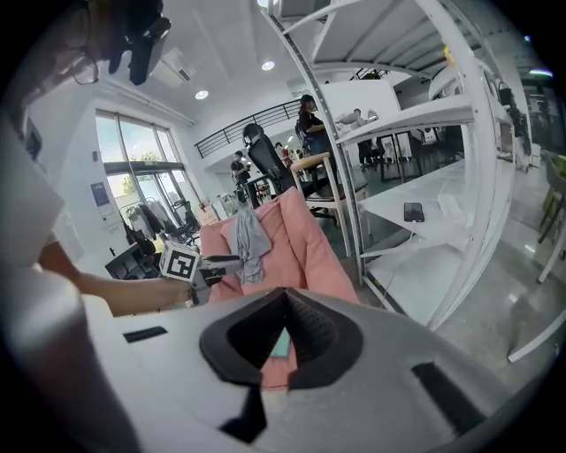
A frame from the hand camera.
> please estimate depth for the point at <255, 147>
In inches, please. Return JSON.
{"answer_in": 43.8}
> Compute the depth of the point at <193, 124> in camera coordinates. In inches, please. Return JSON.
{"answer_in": 185.8}
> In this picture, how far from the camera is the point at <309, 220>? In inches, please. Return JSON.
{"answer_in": 24.0}
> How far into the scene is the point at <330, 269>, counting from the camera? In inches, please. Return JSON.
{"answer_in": 18.5}
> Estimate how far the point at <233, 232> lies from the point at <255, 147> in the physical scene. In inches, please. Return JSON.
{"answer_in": 32.9}
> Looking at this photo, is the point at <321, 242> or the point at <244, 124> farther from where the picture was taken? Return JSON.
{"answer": "point at <244, 124>"}
